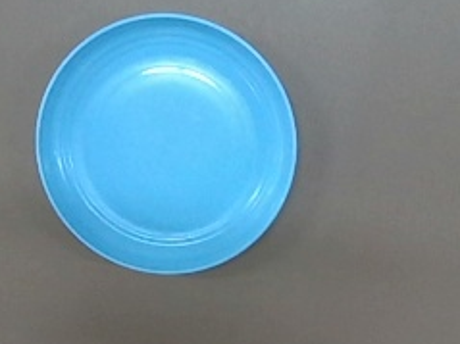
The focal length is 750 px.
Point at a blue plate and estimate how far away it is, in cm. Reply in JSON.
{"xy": [166, 131], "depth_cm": 57.7}
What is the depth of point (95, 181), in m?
0.585
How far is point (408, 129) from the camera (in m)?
0.580
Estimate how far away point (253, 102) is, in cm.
56.8
